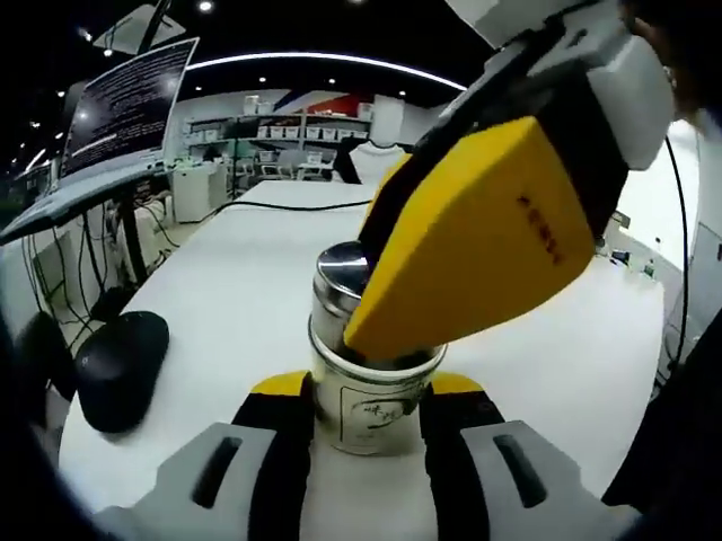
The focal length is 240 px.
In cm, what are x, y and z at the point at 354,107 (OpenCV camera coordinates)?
(-31.0, -351.3, 433.2)

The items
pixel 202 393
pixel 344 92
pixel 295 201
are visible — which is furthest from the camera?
pixel 344 92

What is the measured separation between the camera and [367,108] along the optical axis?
429.8cm

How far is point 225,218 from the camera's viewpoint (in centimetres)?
38.5

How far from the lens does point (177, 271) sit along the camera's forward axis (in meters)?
0.198

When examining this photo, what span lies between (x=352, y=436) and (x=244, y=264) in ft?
0.716

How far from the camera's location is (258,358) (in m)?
0.128

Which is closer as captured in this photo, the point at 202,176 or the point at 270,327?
the point at 270,327

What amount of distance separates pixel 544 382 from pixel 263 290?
0.806ft

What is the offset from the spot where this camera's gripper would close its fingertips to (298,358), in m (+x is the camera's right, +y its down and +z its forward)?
(-0.041, 0.006, 0.012)

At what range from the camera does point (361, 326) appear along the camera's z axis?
0.041 meters

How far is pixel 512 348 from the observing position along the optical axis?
0.162m

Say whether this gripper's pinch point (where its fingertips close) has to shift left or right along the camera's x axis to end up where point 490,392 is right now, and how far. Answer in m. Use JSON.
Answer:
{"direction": "right", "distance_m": 0.080}

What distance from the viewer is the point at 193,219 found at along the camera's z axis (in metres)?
2.523

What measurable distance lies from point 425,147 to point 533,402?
0.538 ft

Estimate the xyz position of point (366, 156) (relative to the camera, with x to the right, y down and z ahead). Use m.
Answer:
(-0.016, -0.609, 1.188)

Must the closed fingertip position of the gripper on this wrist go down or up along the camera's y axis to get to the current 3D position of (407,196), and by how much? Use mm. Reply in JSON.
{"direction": "up", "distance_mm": 76}

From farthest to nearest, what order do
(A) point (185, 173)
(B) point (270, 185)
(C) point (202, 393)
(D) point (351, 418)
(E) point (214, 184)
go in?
1. (E) point (214, 184)
2. (A) point (185, 173)
3. (B) point (270, 185)
4. (C) point (202, 393)
5. (D) point (351, 418)

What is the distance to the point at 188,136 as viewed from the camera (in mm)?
3543

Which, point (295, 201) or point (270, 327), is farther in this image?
point (295, 201)

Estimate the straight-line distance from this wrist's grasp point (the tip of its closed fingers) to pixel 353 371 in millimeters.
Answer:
68

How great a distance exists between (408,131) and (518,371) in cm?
567.7

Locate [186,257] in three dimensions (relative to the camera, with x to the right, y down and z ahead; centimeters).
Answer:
(-22.3, -1.3, 22.7)

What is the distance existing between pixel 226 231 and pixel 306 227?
13.4 centimetres

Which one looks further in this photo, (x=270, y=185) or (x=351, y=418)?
(x=270, y=185)

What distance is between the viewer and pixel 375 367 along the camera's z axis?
58 millimetres

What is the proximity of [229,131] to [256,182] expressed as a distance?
1.455 meters
